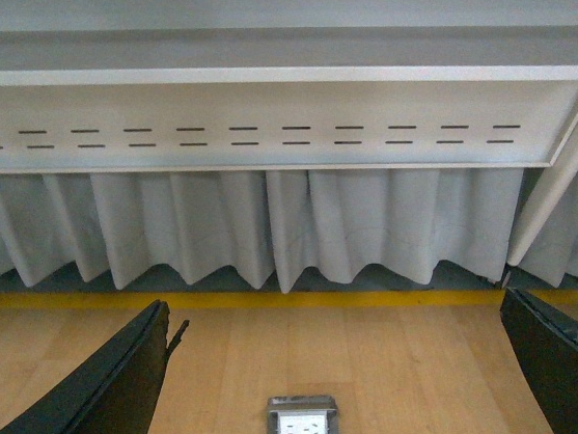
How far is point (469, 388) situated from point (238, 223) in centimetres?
52.1

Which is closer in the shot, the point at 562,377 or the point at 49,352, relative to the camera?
the point at 562,377

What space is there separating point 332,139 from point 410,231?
249mm

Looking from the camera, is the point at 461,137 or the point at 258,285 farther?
the point at 258,285

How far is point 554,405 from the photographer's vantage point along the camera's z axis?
3.31 inches

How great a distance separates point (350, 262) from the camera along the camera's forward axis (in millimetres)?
838

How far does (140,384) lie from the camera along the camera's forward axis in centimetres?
8.3

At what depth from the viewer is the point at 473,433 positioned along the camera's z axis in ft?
2.182

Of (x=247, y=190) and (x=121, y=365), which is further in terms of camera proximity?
(x=247, y=190)

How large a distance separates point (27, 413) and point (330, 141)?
0.640 meters

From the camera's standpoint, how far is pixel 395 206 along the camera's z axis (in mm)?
795

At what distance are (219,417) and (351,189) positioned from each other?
48.7 centimetres

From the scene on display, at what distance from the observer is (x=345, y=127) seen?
662 mm

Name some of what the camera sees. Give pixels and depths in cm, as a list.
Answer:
- floor socket (303,428): 66.0 cm

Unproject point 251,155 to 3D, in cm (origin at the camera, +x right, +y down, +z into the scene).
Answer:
(-6.4, -10.6, 70.9)

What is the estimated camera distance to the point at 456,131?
0.651 meters

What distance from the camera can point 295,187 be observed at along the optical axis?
0.781 meters

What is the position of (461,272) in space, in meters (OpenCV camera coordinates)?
(0.405, 0.130, 0.975)
